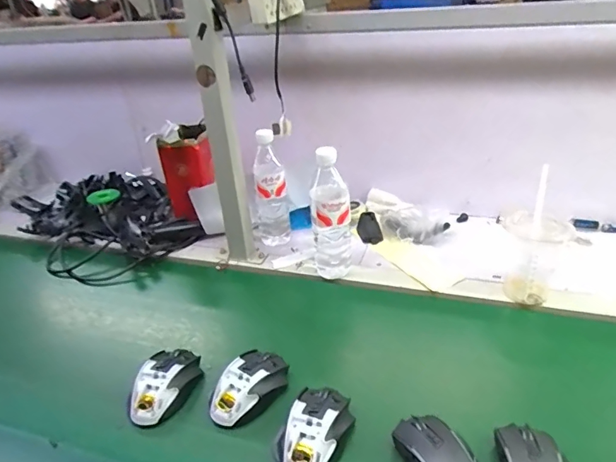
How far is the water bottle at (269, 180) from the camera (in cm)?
90.9
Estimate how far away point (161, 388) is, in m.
0.591
